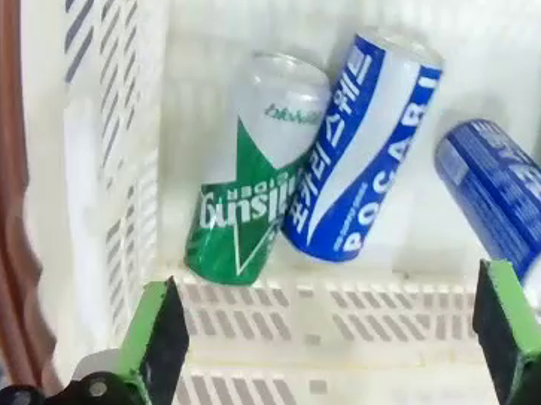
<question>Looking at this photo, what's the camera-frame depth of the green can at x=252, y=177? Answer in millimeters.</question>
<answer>305 millimeters, roughly.</answer>
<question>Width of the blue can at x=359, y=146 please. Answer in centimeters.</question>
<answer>My estimate is 4.7 centimeters.</answer>
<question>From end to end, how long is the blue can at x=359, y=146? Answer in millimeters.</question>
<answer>I'd say 133 millimeters.</answer>
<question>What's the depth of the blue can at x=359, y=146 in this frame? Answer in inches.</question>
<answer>Roughly 10.8 inches from the viewpoint.</answer>
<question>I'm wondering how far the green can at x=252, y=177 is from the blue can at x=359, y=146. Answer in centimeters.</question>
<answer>Somewhere around 6.7 centimeters.</answer>
